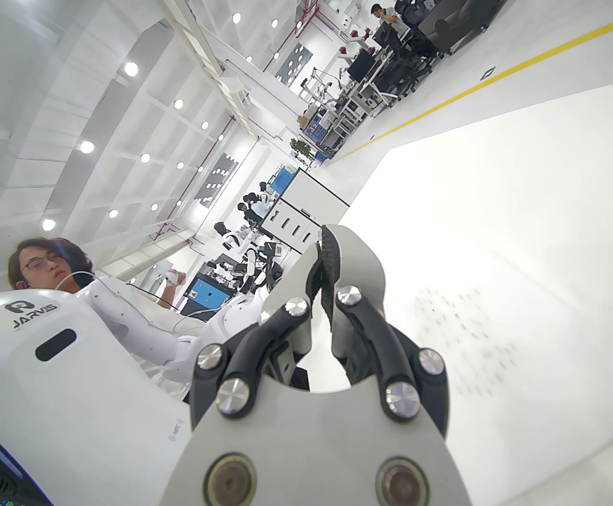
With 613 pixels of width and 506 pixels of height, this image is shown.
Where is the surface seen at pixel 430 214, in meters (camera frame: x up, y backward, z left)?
(0.047, -0.386, -0.210)

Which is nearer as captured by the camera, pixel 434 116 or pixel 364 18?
pixel 434 116

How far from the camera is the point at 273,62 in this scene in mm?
5594

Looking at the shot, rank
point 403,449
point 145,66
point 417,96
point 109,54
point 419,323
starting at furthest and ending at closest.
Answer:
point 417,96, point 145,66, point 109,54, point 419,323, point 403,449

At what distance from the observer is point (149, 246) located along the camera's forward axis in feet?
18.217

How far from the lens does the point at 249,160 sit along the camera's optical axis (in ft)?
19.501

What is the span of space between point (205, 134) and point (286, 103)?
7.268 ft

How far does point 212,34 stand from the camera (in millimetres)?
3500

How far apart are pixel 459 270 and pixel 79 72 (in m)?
3.804

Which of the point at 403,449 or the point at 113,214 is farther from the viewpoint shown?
the point at 113,214

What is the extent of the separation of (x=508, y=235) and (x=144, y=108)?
4693mm

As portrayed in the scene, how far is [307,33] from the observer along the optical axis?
5.471 m

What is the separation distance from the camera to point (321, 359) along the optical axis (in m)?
0.432

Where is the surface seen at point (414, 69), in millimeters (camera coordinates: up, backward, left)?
(2940, -3755, -1813)

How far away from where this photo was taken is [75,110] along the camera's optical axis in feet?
7.913

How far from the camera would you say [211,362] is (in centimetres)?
7.0

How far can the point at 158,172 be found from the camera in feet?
15.329

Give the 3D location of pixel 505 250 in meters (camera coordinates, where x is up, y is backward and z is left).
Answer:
(-0.009, -0.236, -0.211)

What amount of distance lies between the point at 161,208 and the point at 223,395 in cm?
673.6

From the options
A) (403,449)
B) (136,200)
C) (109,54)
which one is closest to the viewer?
(403,449)

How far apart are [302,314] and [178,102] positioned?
17.276 ft

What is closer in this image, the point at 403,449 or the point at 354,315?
the point at 403,449

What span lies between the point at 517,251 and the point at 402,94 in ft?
15.982
